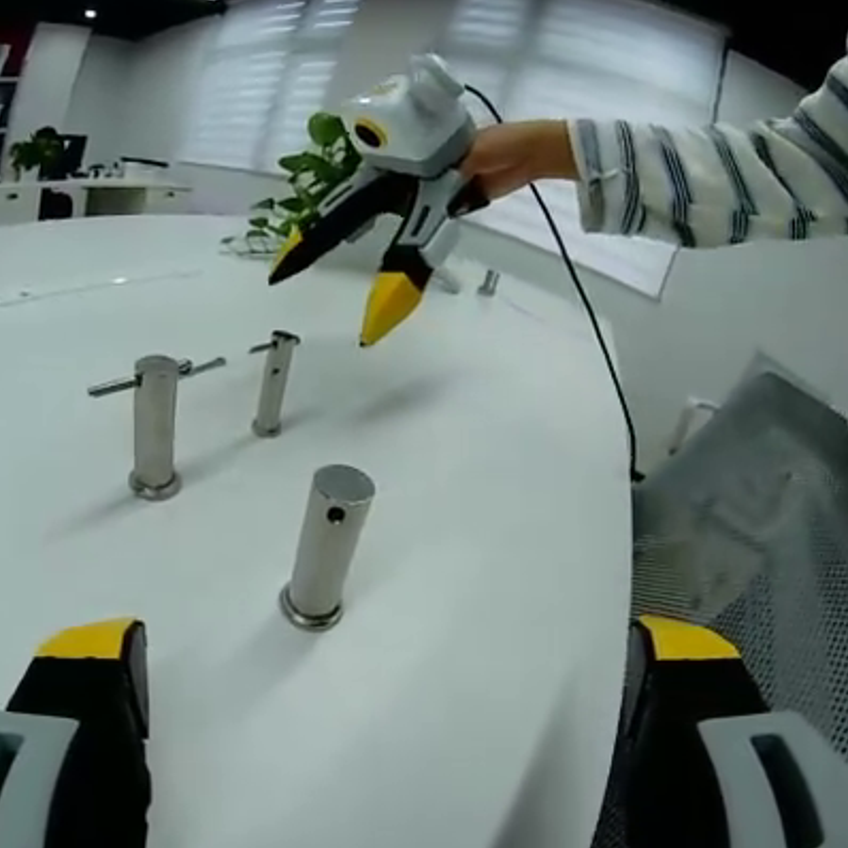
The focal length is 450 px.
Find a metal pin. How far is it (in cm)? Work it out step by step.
Position in the image: (341, 491)
Edge pixels: (298, 539), (351, 554)
Apparent size = √((351 - 298)² + (554 - 539)²) = 55 px
Physical size ≈ 1.8 cm
Distance = focal length · physical size / apparent size = 450 · 1.8 / 55 = 14.7 cm
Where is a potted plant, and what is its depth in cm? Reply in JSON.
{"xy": [329, 165], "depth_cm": 73.6}
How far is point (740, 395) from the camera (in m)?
0.282
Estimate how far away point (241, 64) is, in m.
2.678
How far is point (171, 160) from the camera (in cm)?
326.2
